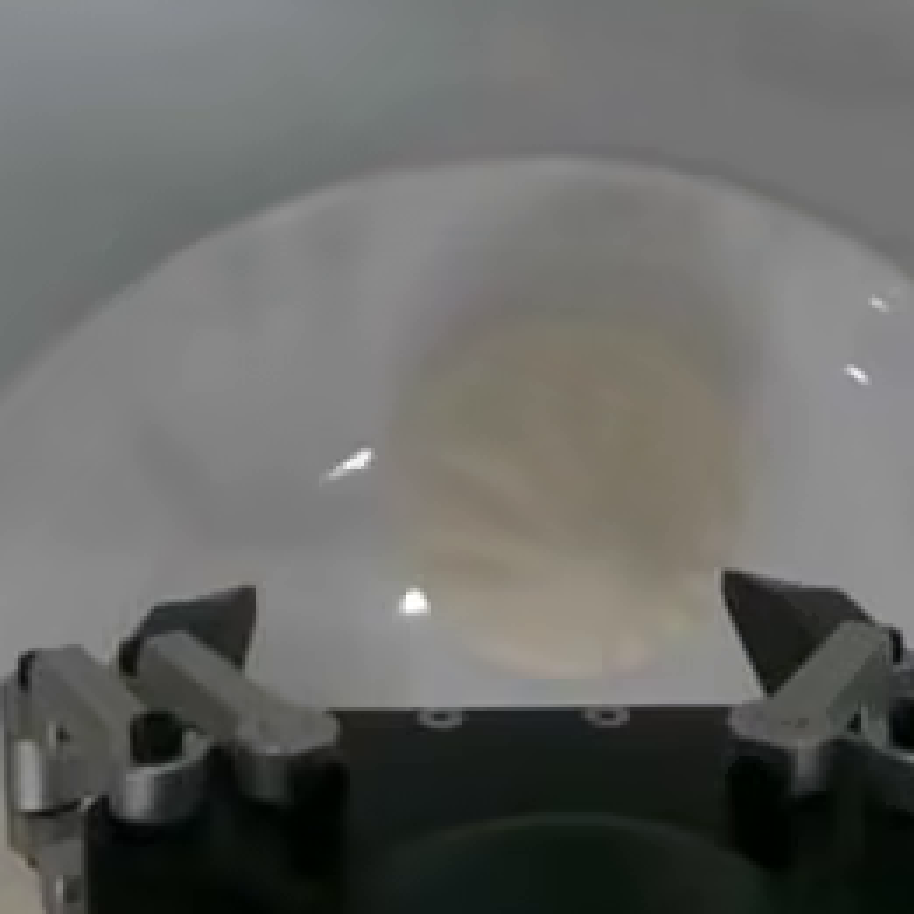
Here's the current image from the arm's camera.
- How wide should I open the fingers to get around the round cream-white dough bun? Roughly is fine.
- 3 in
